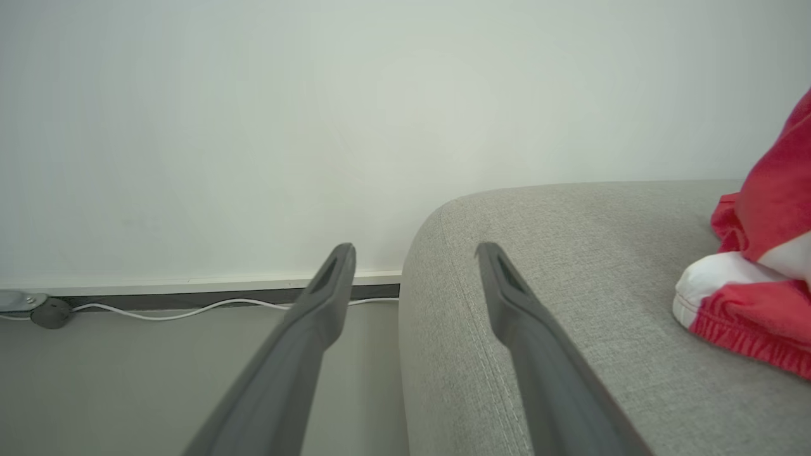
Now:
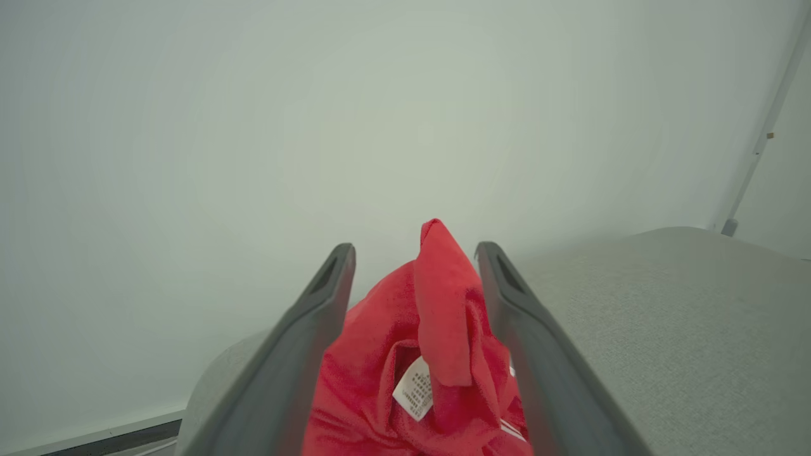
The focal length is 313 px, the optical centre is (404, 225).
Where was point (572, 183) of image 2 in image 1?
out of view
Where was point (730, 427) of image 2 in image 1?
out of view
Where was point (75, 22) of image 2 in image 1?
out of view
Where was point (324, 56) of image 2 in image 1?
out of view
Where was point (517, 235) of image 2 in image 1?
out of view
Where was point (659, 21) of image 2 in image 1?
out of view
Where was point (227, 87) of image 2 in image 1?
out of view
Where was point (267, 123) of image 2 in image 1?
out of view
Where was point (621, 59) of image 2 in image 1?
out of view
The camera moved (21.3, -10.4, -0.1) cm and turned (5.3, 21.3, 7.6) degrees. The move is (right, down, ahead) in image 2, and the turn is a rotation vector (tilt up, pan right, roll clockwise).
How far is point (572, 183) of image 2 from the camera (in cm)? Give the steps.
In image 1: out of view, so can't triangulate
Estimated depth ≈ 56.9 cm
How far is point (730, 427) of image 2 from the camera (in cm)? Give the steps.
In image 1: out of view, so can't triangulate
Estimated depth ≈ 25.0 cm
